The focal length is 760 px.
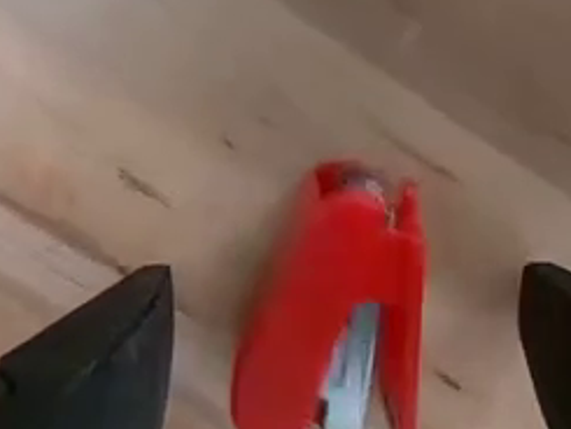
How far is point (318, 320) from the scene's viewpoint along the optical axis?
98 millimetres

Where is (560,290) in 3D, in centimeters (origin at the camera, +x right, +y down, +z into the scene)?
(3.4, 0.9, 9.4)

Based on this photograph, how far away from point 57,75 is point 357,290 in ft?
0.17

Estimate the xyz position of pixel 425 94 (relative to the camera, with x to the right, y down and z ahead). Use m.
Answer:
(0.020, -0.017, 0.105)

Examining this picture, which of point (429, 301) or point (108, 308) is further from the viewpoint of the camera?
point (429, 301)

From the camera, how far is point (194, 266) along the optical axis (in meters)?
0.11

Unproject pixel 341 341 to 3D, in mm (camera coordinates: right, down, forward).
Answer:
(7, 17, 101)

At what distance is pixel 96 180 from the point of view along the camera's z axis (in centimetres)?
11.0

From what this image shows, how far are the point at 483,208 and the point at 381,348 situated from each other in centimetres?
2.5

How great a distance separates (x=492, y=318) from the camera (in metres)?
0.12

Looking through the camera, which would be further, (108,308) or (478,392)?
(478,392)

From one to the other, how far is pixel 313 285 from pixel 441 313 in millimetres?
27

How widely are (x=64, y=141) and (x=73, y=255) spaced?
0.057 feet

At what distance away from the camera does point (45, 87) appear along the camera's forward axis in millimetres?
106

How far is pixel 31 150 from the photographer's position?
108mm

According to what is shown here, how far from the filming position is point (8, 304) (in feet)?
0.38

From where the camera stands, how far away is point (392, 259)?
96 millimetres

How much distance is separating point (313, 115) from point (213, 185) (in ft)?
0.06

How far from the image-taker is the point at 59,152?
10.8 cm

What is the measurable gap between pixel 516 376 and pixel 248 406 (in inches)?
1.69
